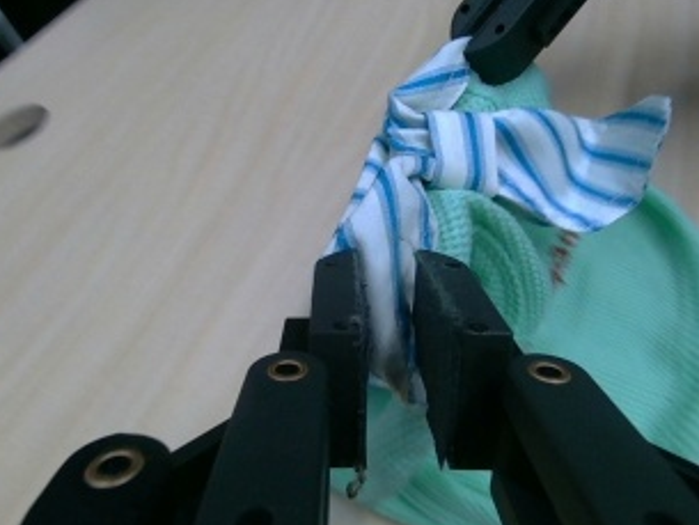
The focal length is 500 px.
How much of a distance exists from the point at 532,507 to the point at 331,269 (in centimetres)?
5.3

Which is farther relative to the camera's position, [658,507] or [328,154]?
[328,154]

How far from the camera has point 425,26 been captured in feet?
1.099

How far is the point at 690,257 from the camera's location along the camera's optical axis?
7.95 inches

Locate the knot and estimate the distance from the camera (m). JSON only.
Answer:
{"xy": [425, 143], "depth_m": 0.136}

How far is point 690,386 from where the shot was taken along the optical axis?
0.173 meters

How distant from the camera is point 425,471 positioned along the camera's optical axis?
0.162m

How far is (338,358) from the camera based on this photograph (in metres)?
0.077

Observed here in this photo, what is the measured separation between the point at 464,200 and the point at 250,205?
159 millimetres

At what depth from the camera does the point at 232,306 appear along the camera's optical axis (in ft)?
0.741

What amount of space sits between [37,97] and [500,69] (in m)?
0.357

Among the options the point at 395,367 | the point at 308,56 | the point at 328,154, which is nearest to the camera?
the point at 395,367

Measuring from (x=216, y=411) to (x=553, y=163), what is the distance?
5.98 inches

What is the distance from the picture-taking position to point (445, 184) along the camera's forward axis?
12.9 cm

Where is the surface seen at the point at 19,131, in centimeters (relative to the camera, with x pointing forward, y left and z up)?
(34.5, 23.2, 9.2)

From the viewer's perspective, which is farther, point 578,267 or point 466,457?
point 578,267

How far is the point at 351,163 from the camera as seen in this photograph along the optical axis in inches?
10.58

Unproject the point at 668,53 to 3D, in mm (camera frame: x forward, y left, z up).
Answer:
(278, -179, 117)
